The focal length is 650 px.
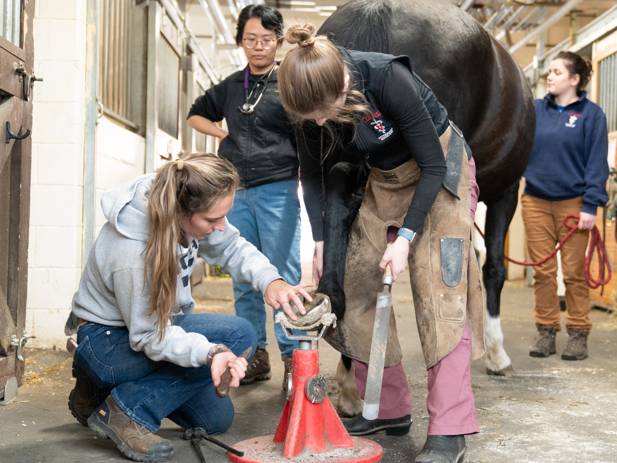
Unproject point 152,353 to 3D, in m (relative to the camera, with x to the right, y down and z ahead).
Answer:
(-0.39, 0.30, 1.62)

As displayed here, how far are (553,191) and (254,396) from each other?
1.96 meters

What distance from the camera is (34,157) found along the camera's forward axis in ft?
9.77

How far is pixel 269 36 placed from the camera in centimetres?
262

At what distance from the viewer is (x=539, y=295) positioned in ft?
11.2

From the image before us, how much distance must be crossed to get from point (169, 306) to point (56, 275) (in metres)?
1.64

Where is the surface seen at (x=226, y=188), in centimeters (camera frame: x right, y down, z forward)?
(-20, -11, 161)

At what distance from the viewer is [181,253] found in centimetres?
174

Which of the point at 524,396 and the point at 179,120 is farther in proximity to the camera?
the point at 179,120

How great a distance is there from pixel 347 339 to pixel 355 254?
0.25 m

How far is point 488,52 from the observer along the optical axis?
94.3 inches

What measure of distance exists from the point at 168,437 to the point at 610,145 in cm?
469

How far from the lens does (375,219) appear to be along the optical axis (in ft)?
6.28

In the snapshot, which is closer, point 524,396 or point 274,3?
point 524,396

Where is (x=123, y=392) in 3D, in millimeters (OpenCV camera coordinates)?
(-483, 419, 1696)

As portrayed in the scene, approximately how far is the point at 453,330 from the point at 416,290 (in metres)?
0.16

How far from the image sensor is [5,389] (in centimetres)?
220

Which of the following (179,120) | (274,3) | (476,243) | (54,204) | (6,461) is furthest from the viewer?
(476,243)

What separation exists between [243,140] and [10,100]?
850mm

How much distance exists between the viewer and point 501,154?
2674mm

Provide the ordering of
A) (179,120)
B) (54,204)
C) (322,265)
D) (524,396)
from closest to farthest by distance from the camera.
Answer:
(322,265), (524,396), (54,204), (179,120)

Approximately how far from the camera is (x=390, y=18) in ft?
6.80

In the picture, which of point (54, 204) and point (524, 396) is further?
point (54, 204)
